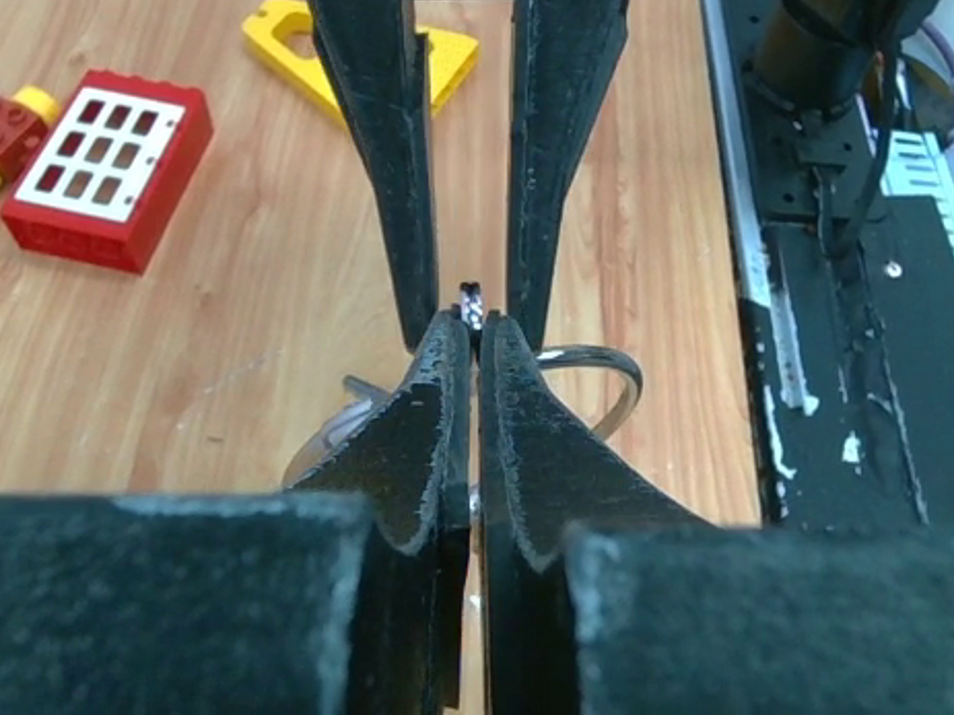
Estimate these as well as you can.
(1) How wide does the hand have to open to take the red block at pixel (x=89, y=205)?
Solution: About 7cm
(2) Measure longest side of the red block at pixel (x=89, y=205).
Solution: About 10cm
